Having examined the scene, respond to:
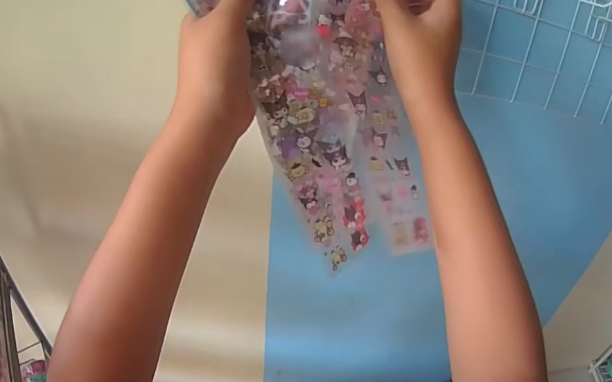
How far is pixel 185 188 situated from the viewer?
0.25m

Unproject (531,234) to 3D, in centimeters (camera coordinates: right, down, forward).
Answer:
(38.5, 6.2, 65.4)

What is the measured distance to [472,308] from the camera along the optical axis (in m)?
0.30

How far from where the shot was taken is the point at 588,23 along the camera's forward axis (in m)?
0.44

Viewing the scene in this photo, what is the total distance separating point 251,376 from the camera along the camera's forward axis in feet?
2.76

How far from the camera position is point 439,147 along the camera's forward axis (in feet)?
1.01

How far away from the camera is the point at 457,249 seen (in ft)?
1.01

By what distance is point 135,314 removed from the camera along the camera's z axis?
244 mm

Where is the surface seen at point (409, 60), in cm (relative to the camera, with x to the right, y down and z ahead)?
(7.5, -10.0, 30.2)

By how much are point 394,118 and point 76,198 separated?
0.45 m

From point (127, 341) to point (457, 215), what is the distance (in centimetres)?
24.8

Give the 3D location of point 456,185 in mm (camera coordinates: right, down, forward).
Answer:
(111, -6, 305)

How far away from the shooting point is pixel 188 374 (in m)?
0.85

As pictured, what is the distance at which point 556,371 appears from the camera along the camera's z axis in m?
1.10
